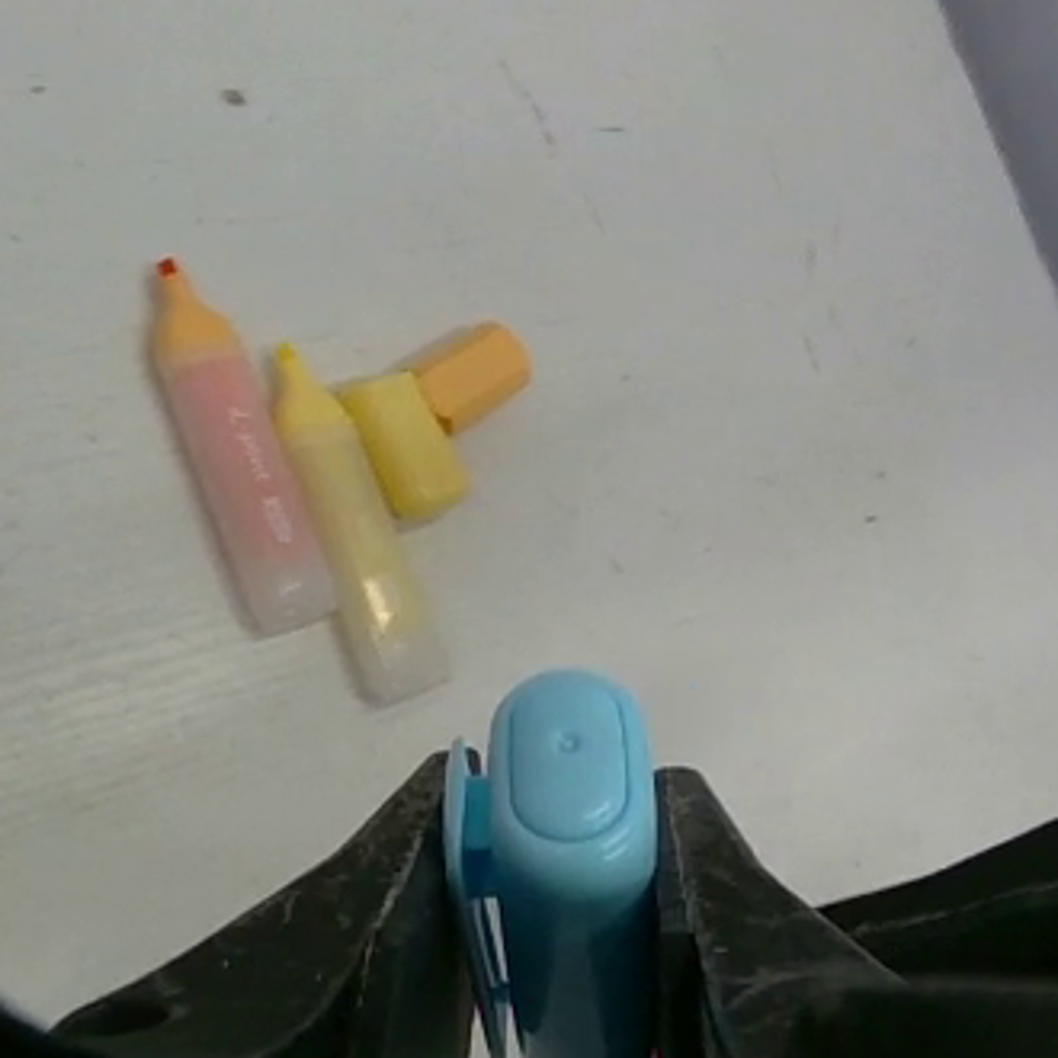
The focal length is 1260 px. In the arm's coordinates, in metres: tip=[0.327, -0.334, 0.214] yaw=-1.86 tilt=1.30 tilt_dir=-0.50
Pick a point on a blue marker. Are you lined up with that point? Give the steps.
Blue marker: pixel (556, 831)
Spot straight below the gripper: (105, 942)
Error right in the picture ≈ -0.024 m, ignoring height (the point only appears right of the landing spot because of the viewpoint)
Error up in the picture ≈ -0.013 m, ignoring height (the point only appears above the landing spot because of the viewpoint)
Picture right, in the arm's axes = (cos(yaw), sin(yaw)) = (cos(-1.86), sin(-1.86)) = (-0.285, -0.958)
Picture up, in the arm's axes = (-sin(yaw), cos(yaw)) = (0.958, -0.285)
Move = error right × picture right + error up × picture up = -0.024 × (-0.285, -0.958) + (-0.013) × (0.958, -0.285) = (-0.006, 0.027) m
New position = tip + move = (0.327, -0.334) + (-0.006, 0.027) = (0.321, -0.307) m
Length of the move = √((-0.006)² + 0.027²) = 0.028 m
Lined up (within 0.02 m)? 0.028 ≥ 0.02, so no
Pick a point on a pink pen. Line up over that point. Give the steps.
Pink pen: pixel (200, 357)
Spot straight below the gripper: (105, 942)
Error right in the picture ≈ -0.002 m
Error up in the picture ≈ 0.148 m
Picture right, in the arm's axes = (cos(yaw), sin(yaw)) = (cos(-1.86), sin(-1.86)) = (-0.285, -0.958)
Picture up, in the arm's axes = (-sin(yaw), cos(yaw)) = (0.958, -0.285)
Move = error right × picture right + error up × picture up = -0.002 × (-0.285, -0.958) + 0.148 × (0.958, -0.285) = (0.142, -0.040) m
New position = tip + move = (0.327, -0.334) + (0.142, -0.040) = (0.469, -0.374) m
Length of the move = √(0.142² + (-0.040)²) = 0.148 m
Lined up before moving (within 0.02 m)? 0.148 ≥ 0.02, so no
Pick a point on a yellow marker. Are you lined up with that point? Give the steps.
Yellow marker: pixel (386, 613)
Spot straight below the gripper: (105, 942)
Error right in the picture ≈ 0.057 m
Error up in the picture ≈ 0.091 m
Picture right, in the arm's axes = (cos(yaw), sin(yaw)) = (cos(-1.86), sin(-1.86)) = (-0.285, -0.958)
Picture up, in the arm's axes = (-sin(yaw), cos(yaw)) = (0.958, -0.285)
Move = error right × picture right + error up × picture up = 0.057 × (-0.285, -0.958) + 0.091 × (0.958, -0.285) = (0.071, -0.081) m
New position = tip + move = (0.327, -0.334) + (0.071, -0.081) = (0.398, -0.415) m
Length of the move = √(0.071² + (-0.081)²) = 0.108 m
Lined up (within 0.02 m)? 0.108 ≥ 0.02, so no
